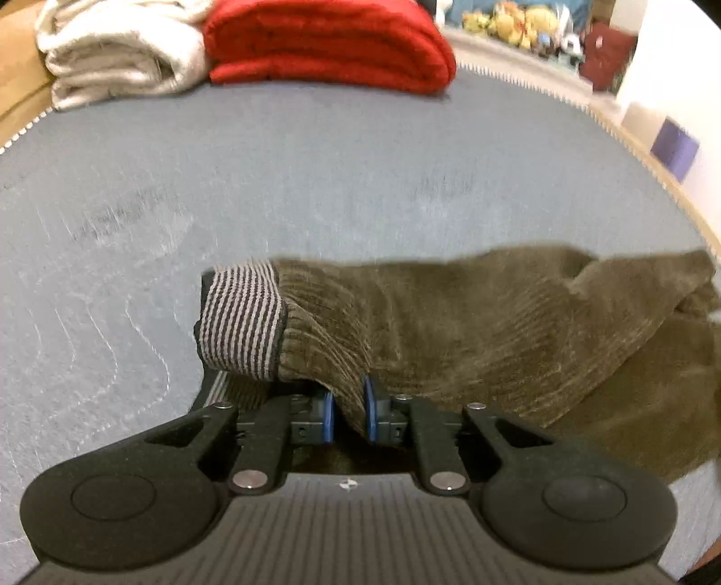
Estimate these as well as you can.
| the spot at (484,35) camera range | 997 millimetres |
| pixel of the grey-blue quilted mattress | (315,179) |
| pixel of the folded red blanket | (328,43) |
| depth to the olive-brown corduroy pants at pixel (473,324) | 195 millimetres |
| closer to viewer the spot at (584,164) vs the spot at (152,178) | the spot at (152,178) |
